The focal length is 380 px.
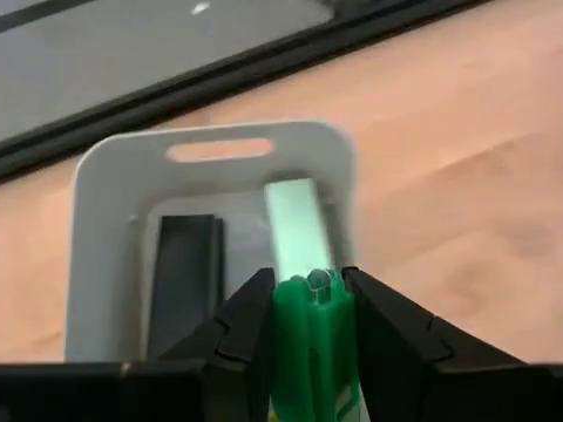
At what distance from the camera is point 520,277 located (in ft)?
0.798

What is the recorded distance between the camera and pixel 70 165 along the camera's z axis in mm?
263

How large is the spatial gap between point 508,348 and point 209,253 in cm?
18.9

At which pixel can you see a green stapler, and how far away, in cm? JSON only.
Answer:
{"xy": [307, 341], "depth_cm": 8.1}

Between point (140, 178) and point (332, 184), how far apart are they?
10.0 cm

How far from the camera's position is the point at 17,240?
0.251 metres

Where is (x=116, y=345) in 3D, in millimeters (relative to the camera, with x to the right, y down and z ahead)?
(-80, 65, 180)

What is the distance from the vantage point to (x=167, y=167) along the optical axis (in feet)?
0.644

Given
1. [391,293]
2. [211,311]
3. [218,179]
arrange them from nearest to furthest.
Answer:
[391,293]
[211,311]
[218,179]

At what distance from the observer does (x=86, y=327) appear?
0.160 meters

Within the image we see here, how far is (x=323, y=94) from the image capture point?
0.279 m

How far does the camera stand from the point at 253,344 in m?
0.064

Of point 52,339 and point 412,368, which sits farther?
point 52,339

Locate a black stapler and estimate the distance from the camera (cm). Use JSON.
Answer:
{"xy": [185, 276], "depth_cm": 19.1}

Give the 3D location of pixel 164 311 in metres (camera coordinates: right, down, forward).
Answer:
(-0.057, 0.049, 0.183)

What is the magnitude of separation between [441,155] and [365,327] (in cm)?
21.3

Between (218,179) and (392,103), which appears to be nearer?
(218,179)

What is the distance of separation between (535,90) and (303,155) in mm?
202

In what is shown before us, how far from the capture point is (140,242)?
20.8 cm
